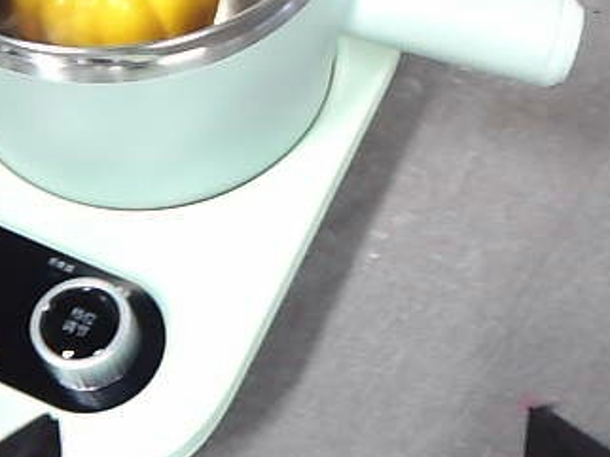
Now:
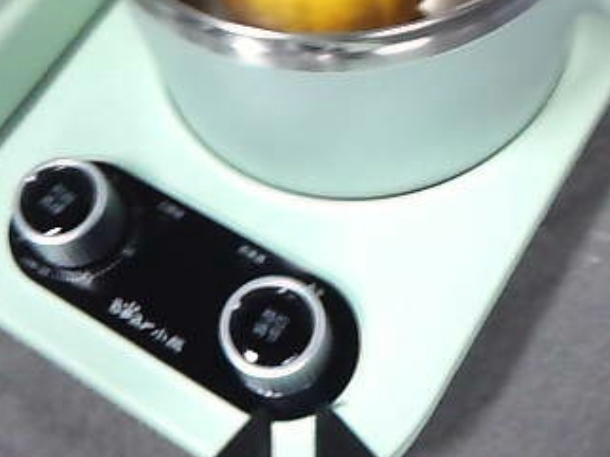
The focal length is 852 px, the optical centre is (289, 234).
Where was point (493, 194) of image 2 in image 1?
[278, 197]
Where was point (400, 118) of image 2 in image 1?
[185, 127]
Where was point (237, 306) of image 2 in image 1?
[47, 307]
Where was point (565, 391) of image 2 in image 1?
[356, 370]
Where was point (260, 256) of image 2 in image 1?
[68, 266]
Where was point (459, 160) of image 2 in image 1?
[245, 167]
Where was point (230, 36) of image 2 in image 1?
[27, 54]
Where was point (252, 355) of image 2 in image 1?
[65, 352]
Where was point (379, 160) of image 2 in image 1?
[173, 168]
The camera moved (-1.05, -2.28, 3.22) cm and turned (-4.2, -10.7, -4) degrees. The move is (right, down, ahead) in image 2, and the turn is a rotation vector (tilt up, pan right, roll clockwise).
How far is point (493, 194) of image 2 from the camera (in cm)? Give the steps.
Match in image 1: (278, 197)
Lens distortion: small
Without the rotation = (278, 197) rotated by (4.2, 10.7, 4) degrees = (444, 138)
Disparity in y = 138 - 194 = -56 px
Pixels from centre = 138 - 234 = -96 px
Depth = (focal length · move down - pixels from centre · move ahead) / disparity = (852 · (-2.28) - (-96) · 3.22) / (-56) = (-1942.56 - (-309.12)) / (-56) = -1633.44 / (-56) = 29.2 cm
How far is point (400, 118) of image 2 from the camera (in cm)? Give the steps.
Match in image 1: (185, 127)
Lens distortion: small
Without the rotation = (185, 127) rotated by (4.2, 10.7, 4) degrees = (354, 62)
Disparity in y = 62 - 118 = -56 px
Pixels from centre = 62 - 234 = -172 px
Depth = (focal length · move down - pixels from centre · move ahead) / disparity = (852 · (-2.28) - (-172) · 3.22) / (-56) = (-1942.56 - (-553.84)) / (-56) = -1388.72 / (-56) = 24.8 cm
